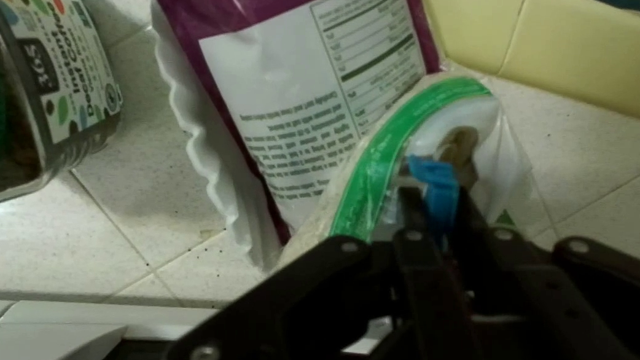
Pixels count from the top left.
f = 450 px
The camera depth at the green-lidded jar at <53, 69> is 0.16 m.
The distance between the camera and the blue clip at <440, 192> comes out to 0.15 m.
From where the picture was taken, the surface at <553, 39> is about 0.24 m away.
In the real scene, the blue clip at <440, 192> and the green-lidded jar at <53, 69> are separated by 0.14 m, point to point.
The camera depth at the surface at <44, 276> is 0.26 m.
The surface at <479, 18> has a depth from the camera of 0.23 m.
